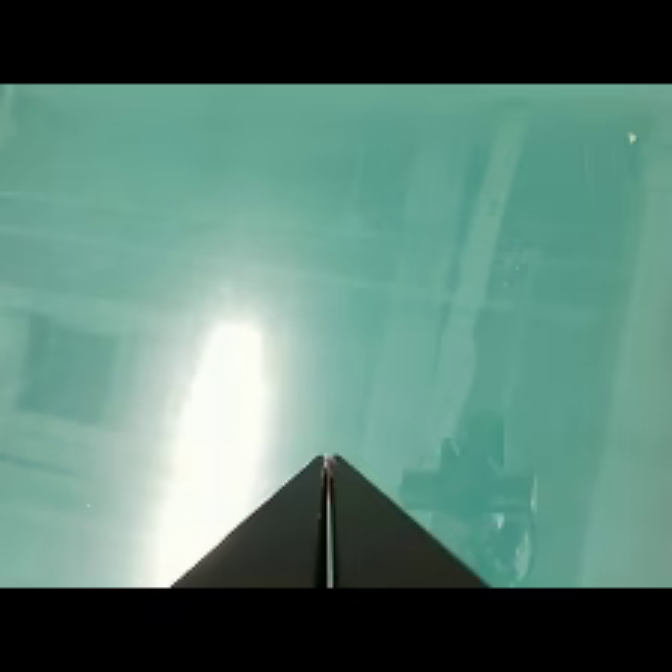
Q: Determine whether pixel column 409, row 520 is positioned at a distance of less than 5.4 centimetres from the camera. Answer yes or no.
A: no
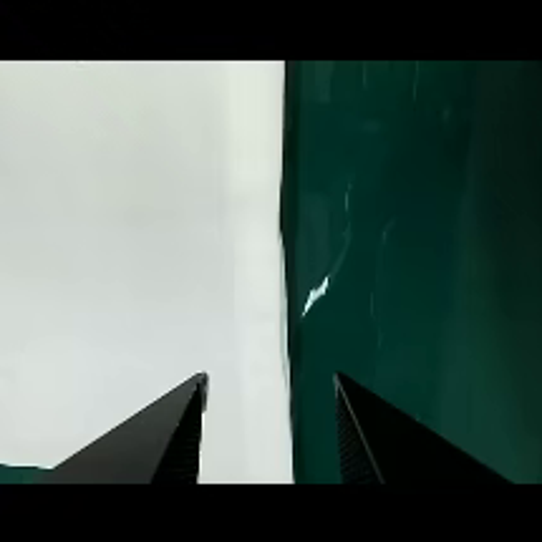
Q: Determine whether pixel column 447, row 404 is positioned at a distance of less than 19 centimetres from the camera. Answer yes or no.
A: no
